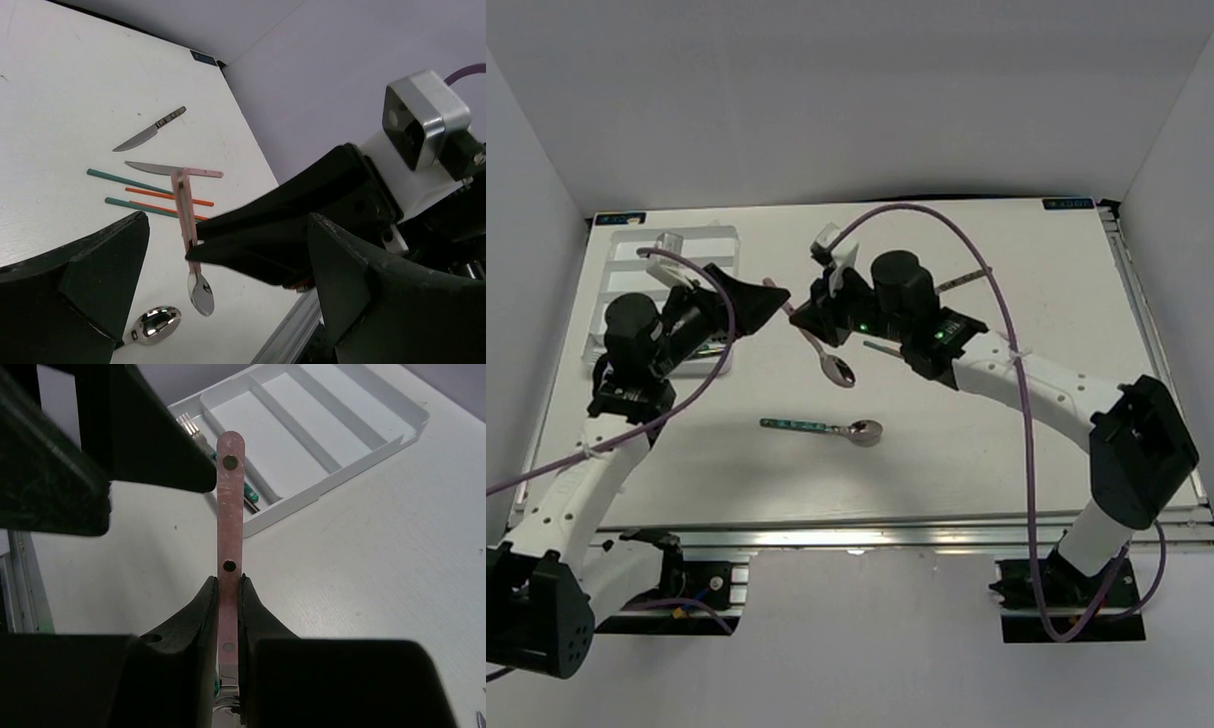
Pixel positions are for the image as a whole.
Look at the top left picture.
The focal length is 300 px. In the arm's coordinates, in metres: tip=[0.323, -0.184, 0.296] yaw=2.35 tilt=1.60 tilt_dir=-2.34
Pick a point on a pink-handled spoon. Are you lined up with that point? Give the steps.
Pink-handled spoon: at (185, 215)
Spot straight below the gripper: (24, 328)
Offset right in the image ≈ -0.007 m (measured in the arm's xy plane; from this camera angle, the point appears right of the landing spot)
Offset up in the image ≈ 0.010 m
Image right, in the arm's axes = (cos(yaw), sin(yaw)) = (cos(2.35), sin(2.35)) = (-0.703, 0.711)
Image up, in the arm's axes = (-sin(yaw), cos(yaw)) = (-0.711, -0.703)
Move = offset right × image right + offset up × image up = -0.007 × (-0.703, 0.711) + 0.010 × (-0.711, -0.703) = (-0.002, -0.012) m
Goal = tip + move = (0.323, -0.184) + (-0.002, -0.012) = (0.321, -0.196) m
Distance to move = √((-0.002)² + (-0.012)²) = 0.012 m
Lined up (within 0.02 m)? 0.012 < 0.02, so yes
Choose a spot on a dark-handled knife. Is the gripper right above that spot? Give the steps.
Dark-handled knife: at (148, 136)
Spot straight below the gripper: (24, 328)
Offset right in the image ≈ 0.057 m
Offset up in the image ≈ 0.337 m
Image right, in the arm's axes = (cos(yaw), sin(yaw)) = (cos(2.35), sin(2.35)) = (-0.703, 0.711)
Image up, in the arm's axes = (-sin(yaw), cos(yaw)) = (-0.711, -0.703)
Move = offset right × image right + offset up × image up = 0.057 × (-0.703, 0.711) + 0.337 × (-0.711, -0.703) = (-0.280, -0.196) m
Goal = tip + move = (0.323, -0.184) + (-0.280, -0.196) = (0.043, -0.380) m
Distance to move = √((-0.280)² + (-0.196)²) = 0.342 m
Lined up (within 0.02 m)? 0.342 ≥ 0.02, so no
